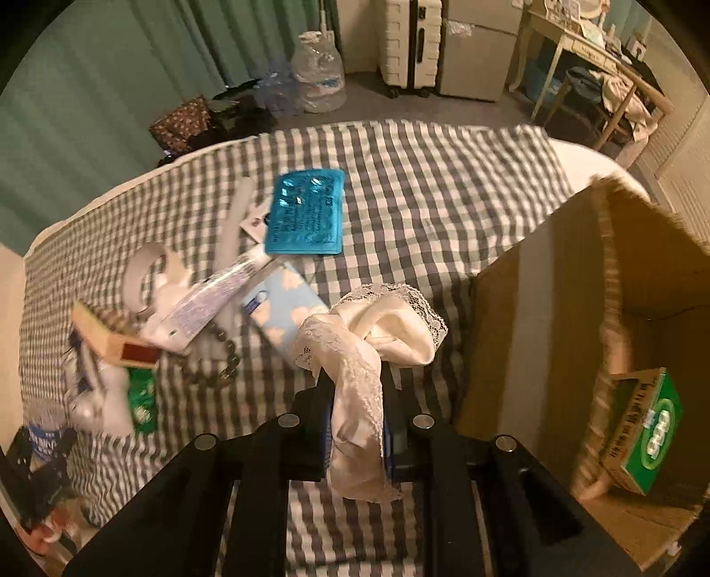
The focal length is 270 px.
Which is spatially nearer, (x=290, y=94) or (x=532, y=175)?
(x=532, y=175)

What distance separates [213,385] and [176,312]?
7.5cm

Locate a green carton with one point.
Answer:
(643,430)

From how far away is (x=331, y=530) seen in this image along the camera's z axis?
16.8cm

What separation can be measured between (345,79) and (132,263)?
1643mm

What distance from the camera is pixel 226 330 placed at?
220 millimetres

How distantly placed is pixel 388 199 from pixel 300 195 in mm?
85

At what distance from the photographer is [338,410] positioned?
87mm

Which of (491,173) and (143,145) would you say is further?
(143,145)

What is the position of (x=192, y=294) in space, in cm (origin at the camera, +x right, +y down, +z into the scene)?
(-13.5, -0.2, 19.8)

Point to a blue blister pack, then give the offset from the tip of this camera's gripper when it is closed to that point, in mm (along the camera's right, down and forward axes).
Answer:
[306, 213], offset (-46, -114, 113)

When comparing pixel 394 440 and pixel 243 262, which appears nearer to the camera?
pixel 394 440

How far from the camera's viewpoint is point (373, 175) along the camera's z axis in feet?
0.854

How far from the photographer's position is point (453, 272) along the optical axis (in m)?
0.221

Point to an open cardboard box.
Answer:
(577, 275)

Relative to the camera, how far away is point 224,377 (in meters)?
0.217

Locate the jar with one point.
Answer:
(42, 439)

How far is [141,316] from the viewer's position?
0.237 metres

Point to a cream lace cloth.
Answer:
(368, 337)

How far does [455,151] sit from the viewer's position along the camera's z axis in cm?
26.4

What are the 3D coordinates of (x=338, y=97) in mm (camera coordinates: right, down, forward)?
(-86, -991, 1099)

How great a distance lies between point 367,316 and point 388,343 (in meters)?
0.015

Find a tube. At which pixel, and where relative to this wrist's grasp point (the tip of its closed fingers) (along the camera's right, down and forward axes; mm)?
(208, 302), offset (-124, -32, 77)
